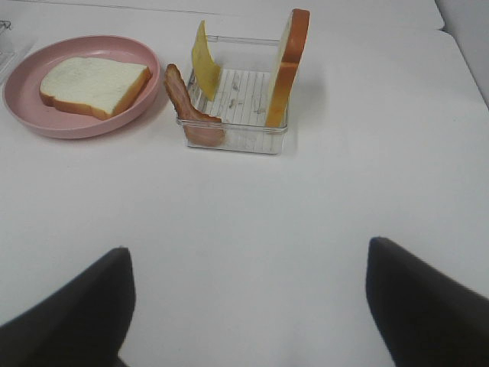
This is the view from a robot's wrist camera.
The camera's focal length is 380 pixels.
Should the end effector go left or right so it's aligned with the bacon strip seen at 206,135? -> left
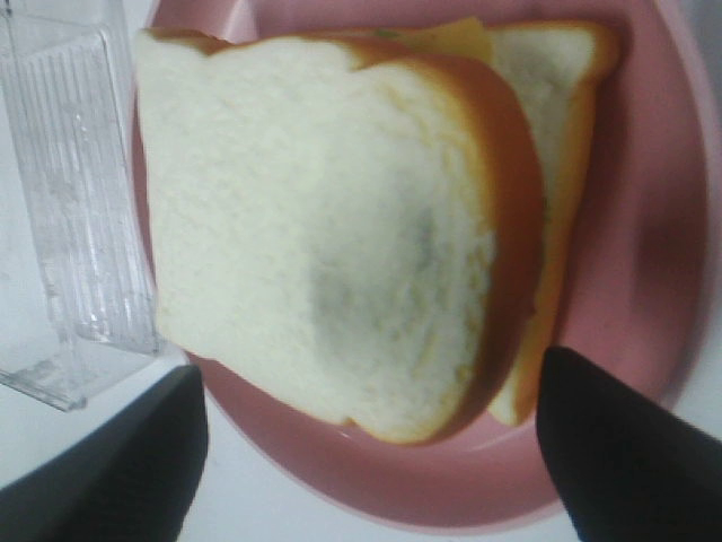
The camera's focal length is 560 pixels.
Should the end effector go left or right so it's aligned with the bread slice seen at 555,62? -> right
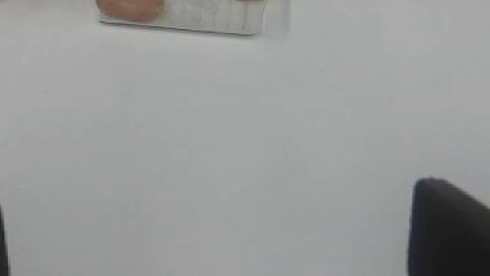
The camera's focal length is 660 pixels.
Should the end effector go left or right so it's aligned with the bacon strip seen at 135,5? -> left
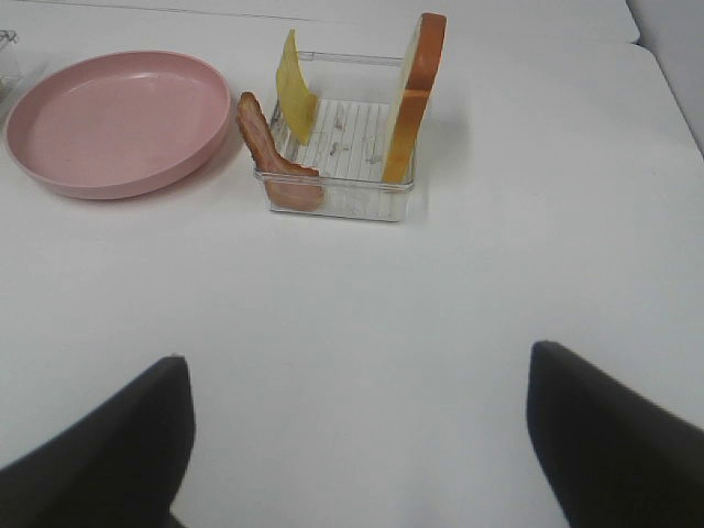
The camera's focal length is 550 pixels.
Should the end effector go left or right so it's aligned with the bacon strip seen at 301,197? -> left
